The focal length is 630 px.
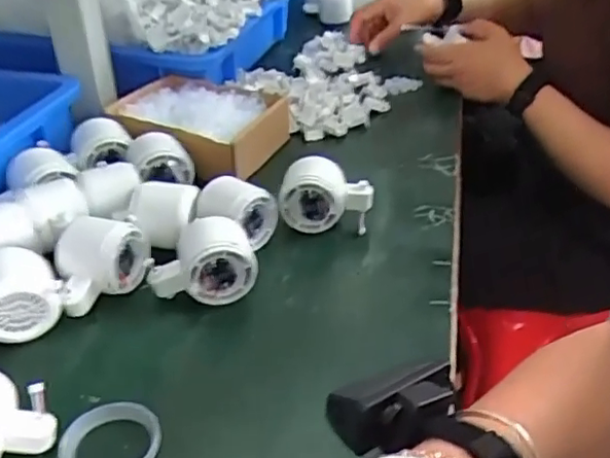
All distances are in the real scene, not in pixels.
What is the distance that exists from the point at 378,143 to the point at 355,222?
22.1cm

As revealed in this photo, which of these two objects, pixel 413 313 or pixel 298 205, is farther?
pixel 298 205

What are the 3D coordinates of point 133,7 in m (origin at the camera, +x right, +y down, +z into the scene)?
(-0.206, -0.266, 0.798)

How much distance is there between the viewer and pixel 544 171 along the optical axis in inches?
34.48

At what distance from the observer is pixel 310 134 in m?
0.798

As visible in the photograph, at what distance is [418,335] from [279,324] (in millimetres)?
117

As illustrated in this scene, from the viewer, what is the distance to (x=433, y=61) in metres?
0.916

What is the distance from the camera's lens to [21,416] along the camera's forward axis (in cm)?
39.2

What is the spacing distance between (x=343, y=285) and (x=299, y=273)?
1.56 inches

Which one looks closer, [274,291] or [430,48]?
[274,291]

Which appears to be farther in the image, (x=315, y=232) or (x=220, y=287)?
(x=315, y=232)

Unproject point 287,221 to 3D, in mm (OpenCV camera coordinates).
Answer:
(-15, -6, 601)

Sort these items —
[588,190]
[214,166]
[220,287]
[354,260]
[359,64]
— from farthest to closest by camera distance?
[359,64]
[588,190]
[214,166]
[354,260]
[220,287]

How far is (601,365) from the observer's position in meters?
0.333

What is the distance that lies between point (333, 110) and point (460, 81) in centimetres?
20.0

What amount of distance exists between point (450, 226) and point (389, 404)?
0.344 meters

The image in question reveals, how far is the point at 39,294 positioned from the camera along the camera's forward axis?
0.473m

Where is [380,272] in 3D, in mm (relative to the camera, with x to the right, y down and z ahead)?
(70, 40, 566)

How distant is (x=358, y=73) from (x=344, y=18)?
0.390 meters

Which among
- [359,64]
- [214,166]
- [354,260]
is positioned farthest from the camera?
[359,64]

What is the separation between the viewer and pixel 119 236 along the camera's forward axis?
0.524 metres

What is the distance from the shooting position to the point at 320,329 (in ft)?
1.711

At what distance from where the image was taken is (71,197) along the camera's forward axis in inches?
22.88
